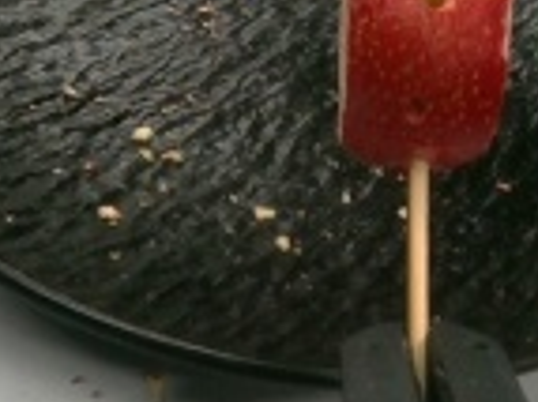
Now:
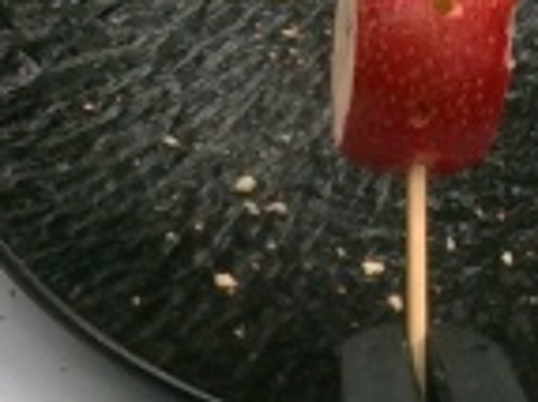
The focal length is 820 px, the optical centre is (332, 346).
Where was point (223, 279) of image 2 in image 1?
[107, 212]
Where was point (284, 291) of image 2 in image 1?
[170, 227]
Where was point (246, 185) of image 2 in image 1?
[143, 135]
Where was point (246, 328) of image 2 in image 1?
[123, 254]
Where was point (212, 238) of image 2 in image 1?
[101, 176]
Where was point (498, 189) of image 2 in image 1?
hidden
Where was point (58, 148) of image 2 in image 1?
out of view
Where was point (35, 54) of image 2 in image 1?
out of view
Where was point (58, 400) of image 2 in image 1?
out of view
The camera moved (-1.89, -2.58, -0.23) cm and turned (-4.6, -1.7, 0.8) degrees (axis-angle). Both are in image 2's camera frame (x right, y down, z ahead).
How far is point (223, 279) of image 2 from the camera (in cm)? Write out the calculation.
Match in image 1: (107, 212)
Lens distortion: small
Corrected for the turn = (107, 212) rotated by (4.6, 1.7, -0.8) degrees = (127, 148)
Shift in y = 148 - 279 = -131 px
Pixels from centre = 148 - 346 = -198 px
Depth = (focal length * move down - pixels from centre * move ahead) / shift = (820 * (-2.58) - (-198) * (-0.23)) / (-131) = (-2115.6 - 45.54) / (-131) = -2161.14 / (-131) = 16.5 cm
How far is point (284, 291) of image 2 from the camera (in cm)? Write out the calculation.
Match in image 1: (170, 227)
Lens distortion: small
Corrected for the turn = (170, 227) rotated by (4.6, 1.7, -0.8) degrees = (191, 162)
Shift in y = 162 - 291 = -129 px
Pixels from centre = 162 - 346 = -184 px
Depth = (focal length * move down - pixels from centre * move ahead) / shift = (820 * (-2.58) - (-184) * (-0.23)) / (-129) = (-2115.6 - 42.32) / (-129) = -2157.92 / (-129) = 16.7 cm
